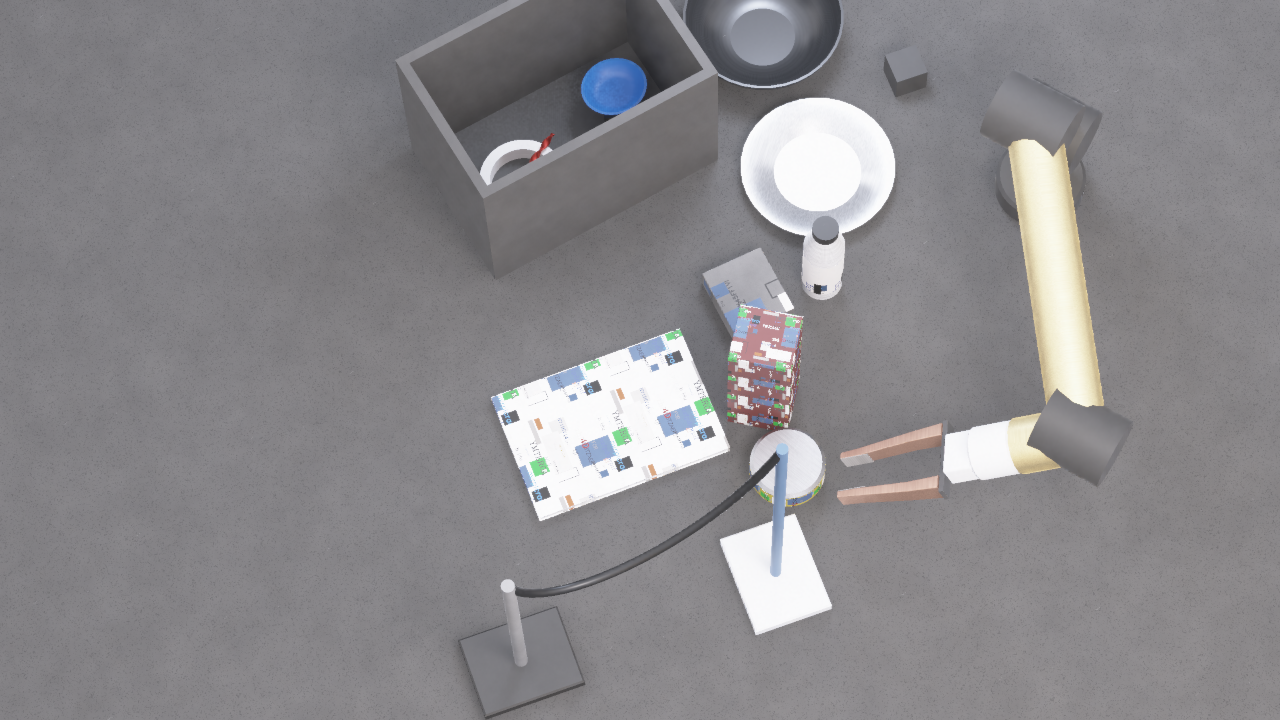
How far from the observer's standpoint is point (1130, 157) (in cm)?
381.5

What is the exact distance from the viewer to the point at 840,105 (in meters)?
3.83

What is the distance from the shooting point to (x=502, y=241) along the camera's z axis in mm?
3690

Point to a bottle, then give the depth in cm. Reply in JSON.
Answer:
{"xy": [823, 259], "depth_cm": 365.5}

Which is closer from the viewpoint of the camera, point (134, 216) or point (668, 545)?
point (668, 545)

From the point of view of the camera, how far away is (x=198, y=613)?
3.62 meters

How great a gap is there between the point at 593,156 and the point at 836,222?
0.28 metres

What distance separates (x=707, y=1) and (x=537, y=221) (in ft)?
1.25

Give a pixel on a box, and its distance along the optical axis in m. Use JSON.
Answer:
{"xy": [745, 287], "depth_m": 3.731}

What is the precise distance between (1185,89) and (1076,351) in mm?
549

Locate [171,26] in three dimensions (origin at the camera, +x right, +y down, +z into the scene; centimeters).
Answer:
(-56.2, -40.0, 390.8)

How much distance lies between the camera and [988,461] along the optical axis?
346.6 centimetres

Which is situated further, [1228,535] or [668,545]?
[1228,535]

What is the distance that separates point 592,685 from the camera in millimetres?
3581

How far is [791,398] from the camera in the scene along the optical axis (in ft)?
11.90

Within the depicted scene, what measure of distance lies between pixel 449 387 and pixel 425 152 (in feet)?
0.91

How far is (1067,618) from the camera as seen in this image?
359.9 cm

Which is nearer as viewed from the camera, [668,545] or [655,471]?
[668,545]

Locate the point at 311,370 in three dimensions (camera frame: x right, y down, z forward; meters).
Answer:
(-0.376, 0.012, 3.732)
